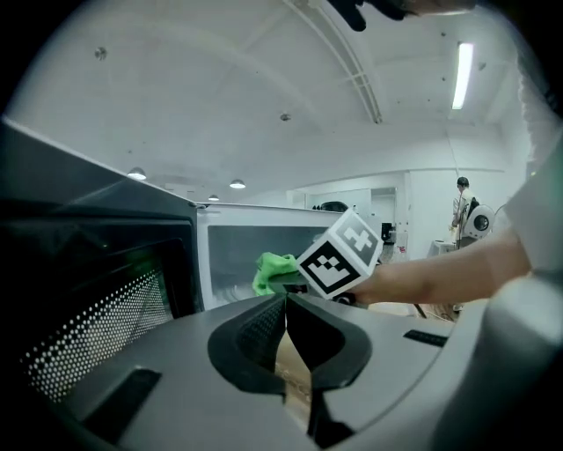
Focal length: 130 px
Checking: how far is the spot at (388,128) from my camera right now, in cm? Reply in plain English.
The spot at (388,128) has a depth from the camera of 215.8 cm.

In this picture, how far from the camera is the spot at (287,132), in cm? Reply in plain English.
The z-distance from the camera to the spot at (287,132) is 321.5 cm.

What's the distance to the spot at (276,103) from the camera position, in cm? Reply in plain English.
From the viewpoint of this photo, the spot at (276,103) is 229.1 cm away.

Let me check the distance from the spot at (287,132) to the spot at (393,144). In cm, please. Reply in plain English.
In the real scene, the spot at (287,132) and the spot at (393,144) are separated by 267.5 cm, point to point.

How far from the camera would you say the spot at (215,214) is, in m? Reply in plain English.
Along the camera's viewing axis, the spot at (215,214) is 0.189 m out.

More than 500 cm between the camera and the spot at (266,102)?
no

